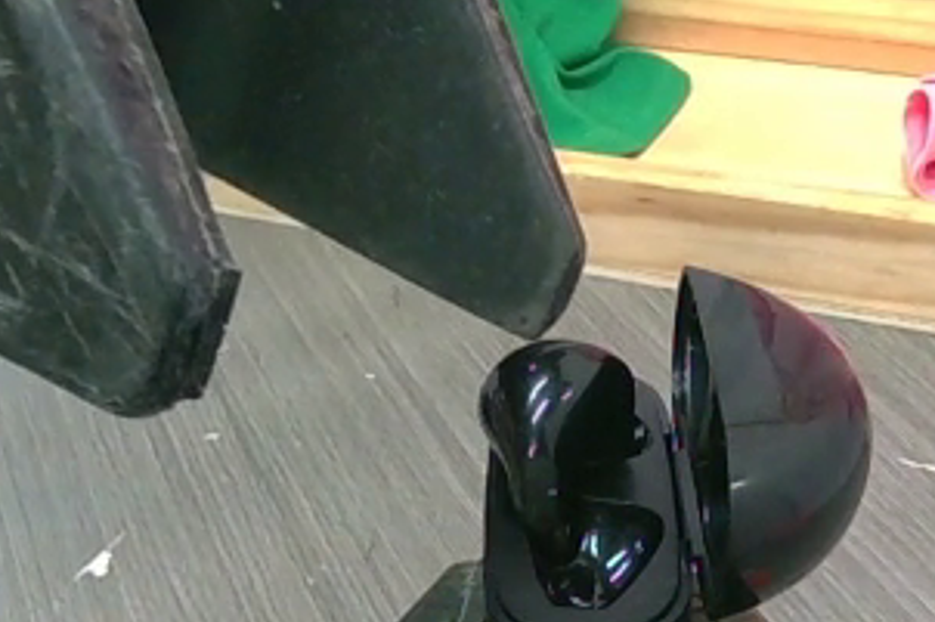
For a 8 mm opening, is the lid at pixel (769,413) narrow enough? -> no
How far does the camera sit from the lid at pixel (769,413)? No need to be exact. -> 5 in
